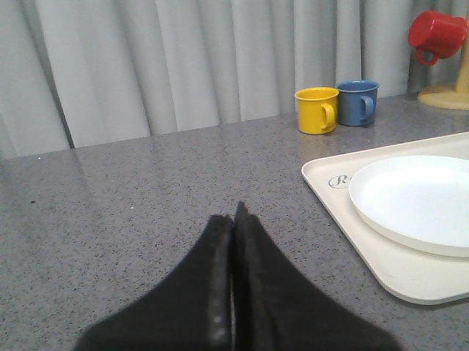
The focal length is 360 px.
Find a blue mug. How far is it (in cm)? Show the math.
Location: (357, 96)
Endpoints: (338, 104), (375, 102)
Size in the image = sqrt((375 - 338)**2 + (104 - 102)**2) = 37 px
Actual size ~ 6.3 cm
Distance = focal length * actual size / size in the image = 360 * 6.3 / 37 = 61.3 cm
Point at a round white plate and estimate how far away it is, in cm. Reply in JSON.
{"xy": [411, 197], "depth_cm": 42.1}
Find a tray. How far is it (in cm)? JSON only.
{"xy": [422, 278], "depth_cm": 31.5}
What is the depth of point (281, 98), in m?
0.770
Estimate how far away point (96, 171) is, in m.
0.618
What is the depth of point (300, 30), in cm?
70.2
